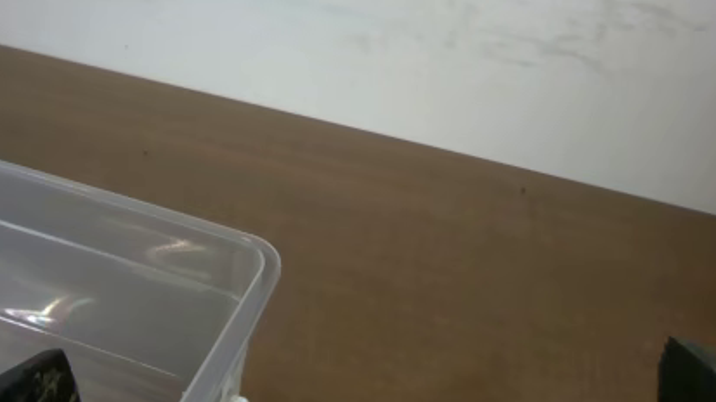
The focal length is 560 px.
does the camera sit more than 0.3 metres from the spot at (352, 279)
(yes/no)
yes

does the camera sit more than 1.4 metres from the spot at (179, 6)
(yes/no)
no

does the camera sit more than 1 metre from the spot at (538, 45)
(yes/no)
no

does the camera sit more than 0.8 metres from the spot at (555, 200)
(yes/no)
no

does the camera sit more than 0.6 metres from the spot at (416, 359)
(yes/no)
no

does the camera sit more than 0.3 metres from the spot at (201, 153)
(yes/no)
yes

